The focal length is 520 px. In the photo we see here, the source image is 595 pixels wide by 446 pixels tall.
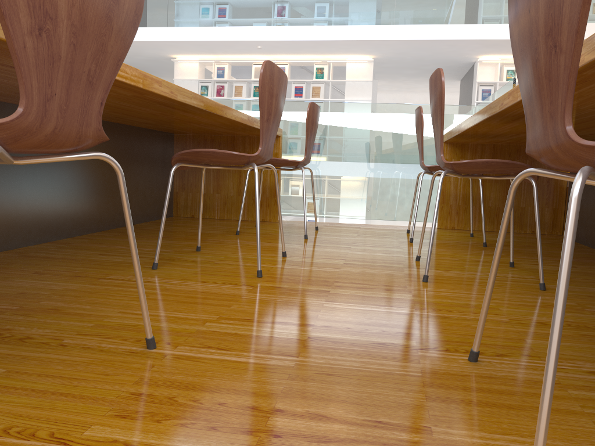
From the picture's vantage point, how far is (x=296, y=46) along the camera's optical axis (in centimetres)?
834

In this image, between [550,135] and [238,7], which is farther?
[238,7]

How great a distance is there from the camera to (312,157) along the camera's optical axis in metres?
3.44

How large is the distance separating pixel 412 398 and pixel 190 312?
609mm

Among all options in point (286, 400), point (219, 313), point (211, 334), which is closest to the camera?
point (286, 400)

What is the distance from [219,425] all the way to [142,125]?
93.1 inches

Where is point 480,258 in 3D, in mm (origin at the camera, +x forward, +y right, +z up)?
(2195, 778, -152)

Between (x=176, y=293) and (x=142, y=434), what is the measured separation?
2.47 feet

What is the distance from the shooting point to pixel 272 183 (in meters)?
3.35

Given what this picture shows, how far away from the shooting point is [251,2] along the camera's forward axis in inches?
320

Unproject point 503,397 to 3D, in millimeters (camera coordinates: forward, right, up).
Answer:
(820, 328, -278)

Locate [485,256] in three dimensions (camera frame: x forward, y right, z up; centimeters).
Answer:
(227, 83, -15)

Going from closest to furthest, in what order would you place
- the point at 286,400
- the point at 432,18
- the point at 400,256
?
the point at 286,400 < the point at 400,256 < the point at 432,18

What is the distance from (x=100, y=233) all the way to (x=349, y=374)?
1958mm

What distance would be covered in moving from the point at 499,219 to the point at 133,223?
225 centimetres

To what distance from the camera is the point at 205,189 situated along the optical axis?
3432mm

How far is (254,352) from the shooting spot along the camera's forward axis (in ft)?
3.22

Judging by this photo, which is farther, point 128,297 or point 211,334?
point 128,297

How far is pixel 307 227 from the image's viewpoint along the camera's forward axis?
10.2 feet

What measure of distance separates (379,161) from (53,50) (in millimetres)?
2857

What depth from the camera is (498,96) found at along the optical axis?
17.8 feet

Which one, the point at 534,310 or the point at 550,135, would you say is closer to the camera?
the point at 550,135

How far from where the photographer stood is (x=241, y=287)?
151 centimetres
